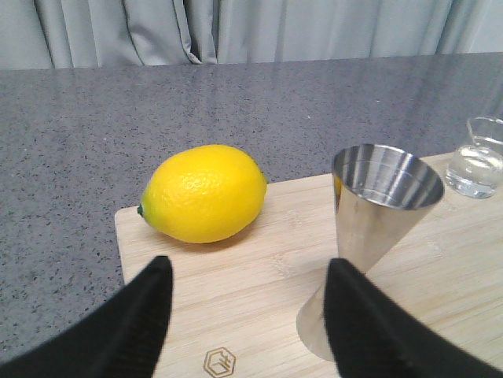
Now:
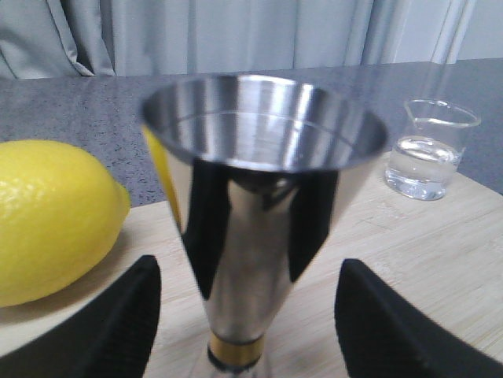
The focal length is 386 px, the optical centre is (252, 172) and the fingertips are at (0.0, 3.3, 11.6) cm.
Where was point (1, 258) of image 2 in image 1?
[212, 217]
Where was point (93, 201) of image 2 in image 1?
[255, 187]
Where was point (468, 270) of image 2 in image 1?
[498, 254]
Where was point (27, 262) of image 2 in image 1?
[224, 220]
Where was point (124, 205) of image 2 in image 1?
[264, 189]
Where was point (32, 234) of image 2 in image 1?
[227, 205]
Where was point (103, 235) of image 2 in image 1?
[257, 207]
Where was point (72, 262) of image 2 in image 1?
[242, 222]
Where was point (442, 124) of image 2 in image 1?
[497, 143]
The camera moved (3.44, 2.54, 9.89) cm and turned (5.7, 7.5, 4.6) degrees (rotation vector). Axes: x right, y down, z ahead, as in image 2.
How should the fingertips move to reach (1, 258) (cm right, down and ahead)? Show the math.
In image 1: (212, 217)
Lens distortion: small
Without the rotation = (212, 217) rotated by (-5.7, -7.5, -4.6) degrees = (164, 263)
Parallax in x = 164 − 1 = 163 px
Pixels from centre = 164 − 252 = -88 px
Depth = (focal length × move right − pixels from centre × move ahead) / parallax = (386 × 3.44 − (-88) × 9.89) / 163 = (1327.84 − (-870.32)) / 163 = 2198.16 / 163 = 13.5 cm
Right of the camera = (x − centre x) × depth / focal length = (1 − 252) × 13.5 / 386 = -8.8 cm
Down from the camera = (y − centre y) × depth / focal length = (258 − 172) × 13.5 / 386 = 3.0 cm
From the fingertips = (right, down, depth) − fingertips = (-8.8, 3.0, 13.5) − (0.0, 3.3, 11.6) = (-8.8, -0.3, 1.9) cm
Between the fingers? no
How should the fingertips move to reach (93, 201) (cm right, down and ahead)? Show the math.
In image 1: (255, 187)
Lens distortion: small
Without the rotation = (255, 187) rotated by (-5.7, -7.5, -4.6) degrees = (207, 228)
Parallax in x = 207 − 93 = 114 px
Pixels from centre = 207 − 252 = -45 px
Depth = (focal length × move right − pixels from centre × move ahead) / parallax = (386 × 3.44 − (-45) × 9.89) / 114 = (1327.84 − (-445.05)) / 114 = 1772.89 / 114 = 15.6 cm
Right of the camera = (x − centre x) × depth / focal length = (93 − 252) × 15.6 / 386 = -6.4 cm
Down from the camera = (y − centre y) × depth / focal length = (201 − 172) × 15.6 / 386 = 1.2 cm
From the fingertips = (right, down, depth) − fingertips = (-6.4, 1.2, 15.6) − (0.0, 3.3, 11.6) = (-6.4, -2.1, 4.0) cm
Between the fingers? no
